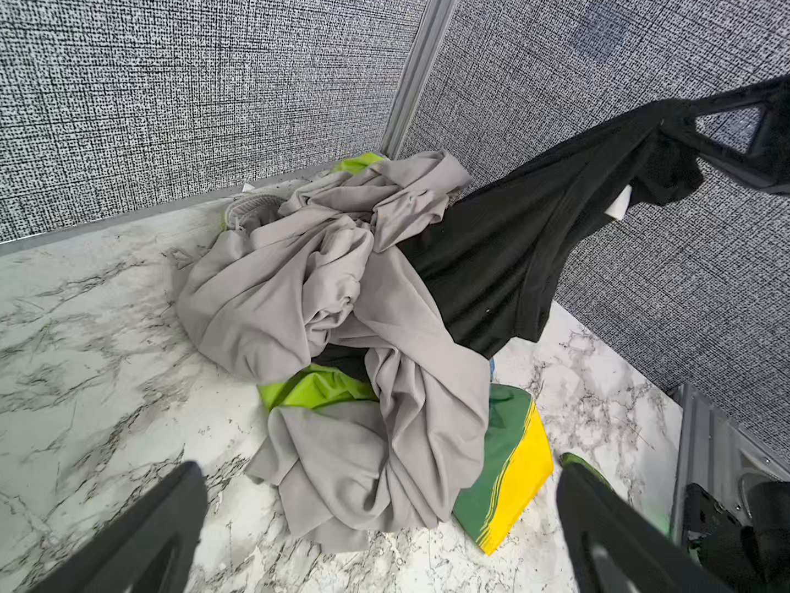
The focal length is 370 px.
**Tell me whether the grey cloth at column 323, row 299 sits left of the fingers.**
Yes

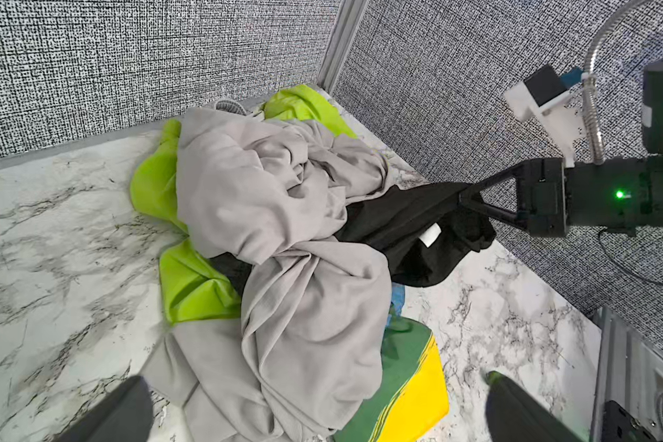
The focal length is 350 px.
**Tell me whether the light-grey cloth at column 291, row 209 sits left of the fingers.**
Yes

